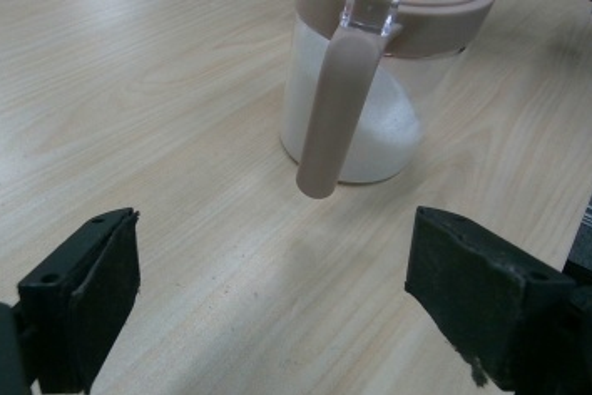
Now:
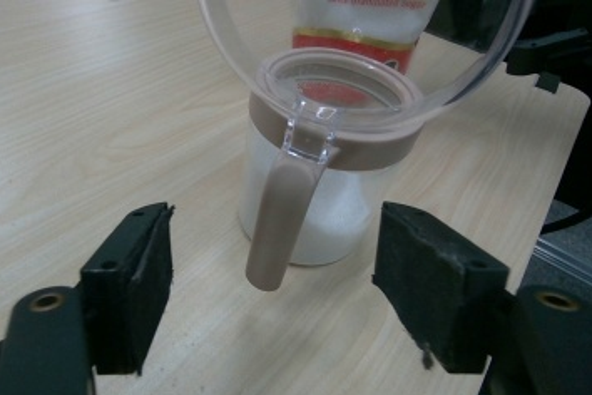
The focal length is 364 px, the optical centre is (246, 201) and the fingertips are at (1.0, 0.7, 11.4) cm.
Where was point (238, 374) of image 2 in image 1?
[292, 281]
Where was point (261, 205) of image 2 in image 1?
[315, 100]
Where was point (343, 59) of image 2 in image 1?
out of view
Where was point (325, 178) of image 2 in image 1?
[381, 70]
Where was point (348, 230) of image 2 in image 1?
[402, 140]
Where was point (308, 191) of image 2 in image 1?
[370, 68]
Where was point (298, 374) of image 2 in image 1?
[355, 282]
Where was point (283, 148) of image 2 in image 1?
[340, 25]
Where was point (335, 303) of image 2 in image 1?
[388, 219]
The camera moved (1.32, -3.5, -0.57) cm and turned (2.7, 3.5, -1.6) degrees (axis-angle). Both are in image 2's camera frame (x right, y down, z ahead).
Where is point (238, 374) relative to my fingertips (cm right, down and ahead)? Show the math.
Same point in image 1: (292, 281)
Lens distortion: small
Without the rotation = (292, 281) rotated by (-2.7, -3.5, 1.6) degrees = (267, 300)
Parallax in y = 300 - 374 = -74 px
Pixels from centre = 300 - 201 = 99 px
Depth = (focal length * move down - pixels from centre * move ahead) / parallax = (364 * (-3.5) - 99 * (-0.57)) / (-74) = (-1274 - (-56.43)) / (-74) = -1217.57 / (-74) = 16.5 cm
Right of the camera = (x - centre x) * depth / focal length = (238 - 246) * 16.5 / 364 = -0.4 cm
Down from the camera = (y - centre y) * depth / focal length = (374 - 201) * 16.5 / 364 = 7.8 cm
From the fingertips = (right, down, depth) - fingertips = (-0.4, 7.8, 16.5) - (1.0, 0.7, 11.4) = (-1.4, 7.1, 5.1) cm
Between the fingers? no
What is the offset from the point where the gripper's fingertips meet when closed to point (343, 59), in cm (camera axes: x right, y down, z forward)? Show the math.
Same point in image 1: out of view, so can't triangulate
Depth ~ 19.0 cm
Right of the camera = (x - centre x) * depth / focal length = (343 - 246) * 19.0 / 364 = 5.1 cm
Down from the camera = (y - centre y) * depth / focal length = (59 - 201) * 19.0 / 364 = -7.4 cm
From the fingertips = (right, down, depth) - fingertips = (5.1, -7.4, 19.0) - (1.0, 0.7, 11.4) = (4.1, -8.1, 7.6) cm
Between the fingers? no
